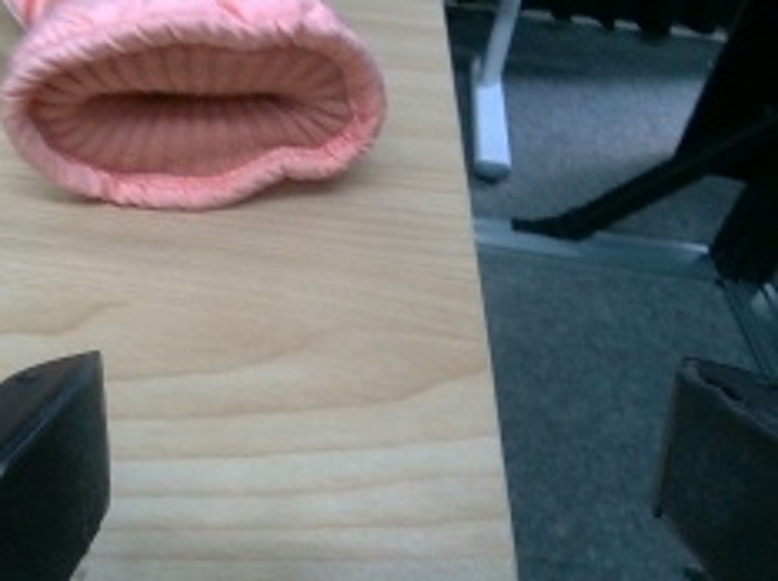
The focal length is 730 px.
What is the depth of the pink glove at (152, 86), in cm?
18.4
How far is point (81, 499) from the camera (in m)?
0.090
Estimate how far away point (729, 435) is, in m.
0.081
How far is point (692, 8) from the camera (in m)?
1.895
